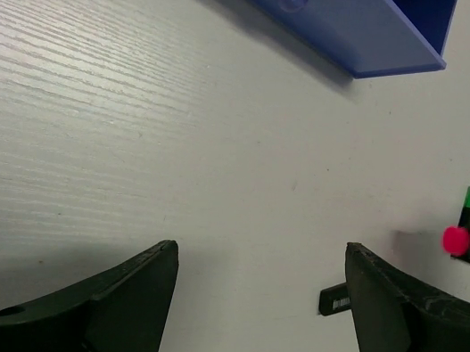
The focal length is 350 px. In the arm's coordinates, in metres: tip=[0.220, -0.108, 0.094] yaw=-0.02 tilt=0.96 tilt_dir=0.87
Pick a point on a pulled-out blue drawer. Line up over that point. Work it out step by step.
Pulled-out blue drawer: pixel (373, 33)
Where the gripper would land: (170, 217)
Error right in the picture ≈ 0.115 m
Error up in the picture ≈ 0.112 m
Picture right, in the arm's axes = (cos(yaw), sin(yaw)) = (cos(-0.02), sin(-0.02)) = (1.000, -0.020)
Picture up, in the arm's axes = (-sin(yaw), cos(yaw)) = (0.020, 1.000)
Move = error right * picture right + error up * picture up = 0.115 * (1.000, -0.020) + 0.112 * (0.020, 1.000) = (0.117, 0.110) m
Goal = tip + move = (0.220, -0.108) + (0.117, 0.110) = (0.337, 0.002) m
Length of the move = sqrt(0.117^2 + 0.110^2) = 0.161 m
Lined up before moving (within 0.02 m)? 0.161 >= 0.02, so no
